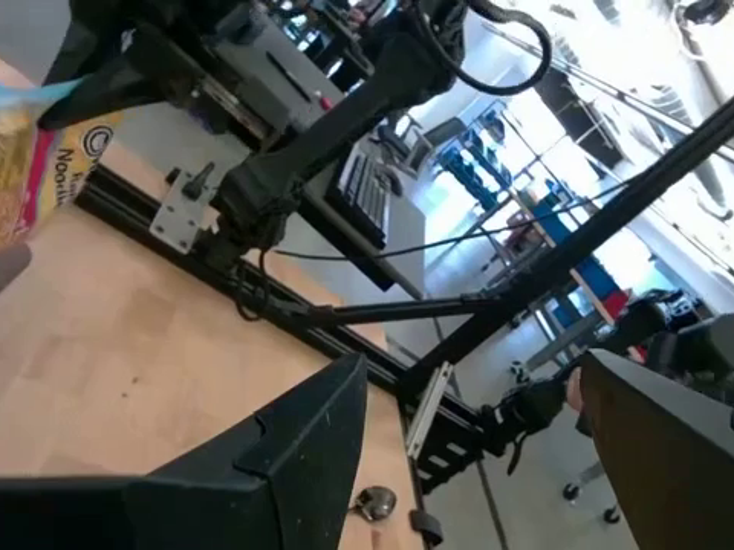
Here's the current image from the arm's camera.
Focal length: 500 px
Lateral offset, tool tip to the packet?
A) left 21 centimetres B) right 21 centimetres

A)

Robot, how far forward along the gripper's pointing direction is the packet from your fingertips?
A) 15 centimetres B) 30 centimetres C) 43 centimetres D) 21 centimetres

A)

